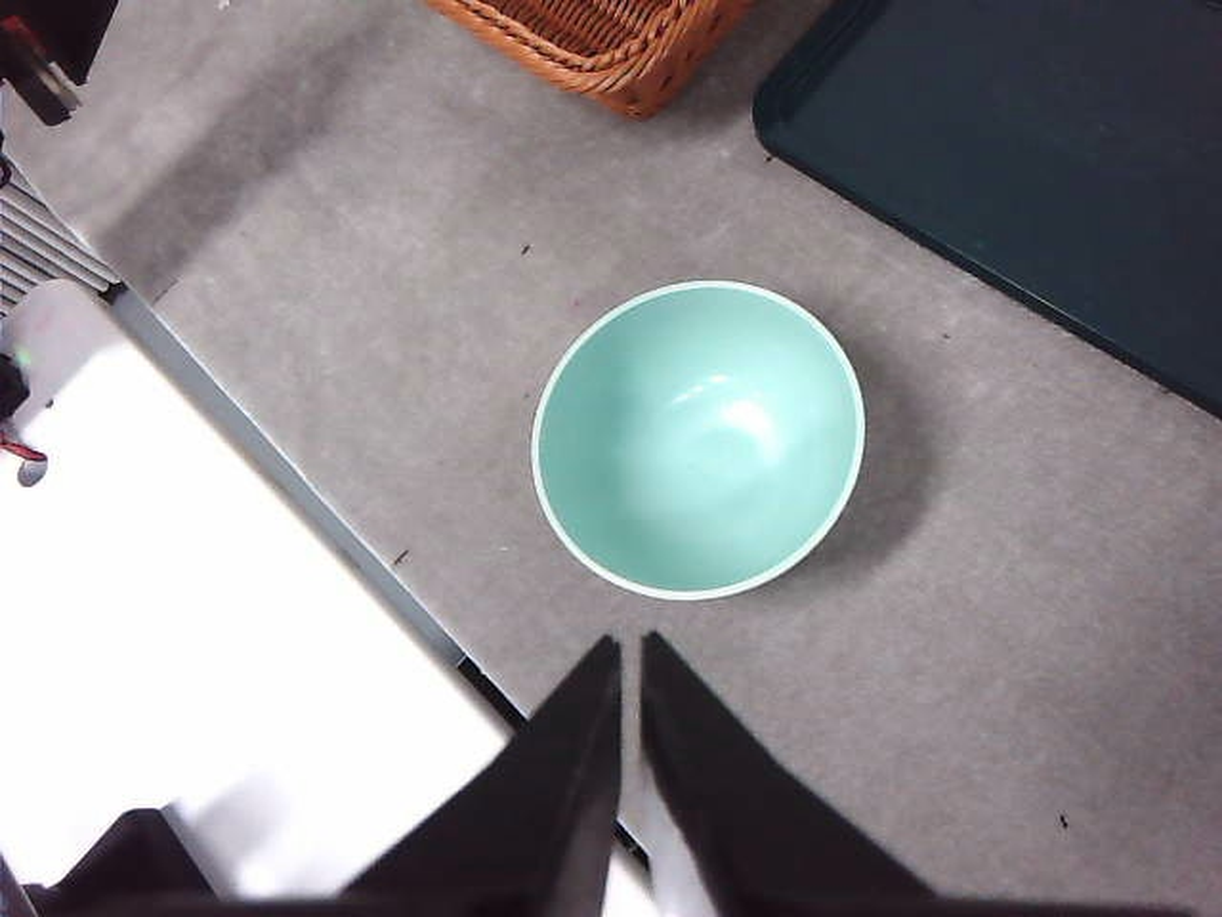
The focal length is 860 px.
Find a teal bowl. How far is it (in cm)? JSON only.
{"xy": [697, 440], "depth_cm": 35.8}
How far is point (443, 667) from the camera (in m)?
0.36
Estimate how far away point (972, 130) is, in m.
0.37
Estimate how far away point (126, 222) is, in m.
0.51
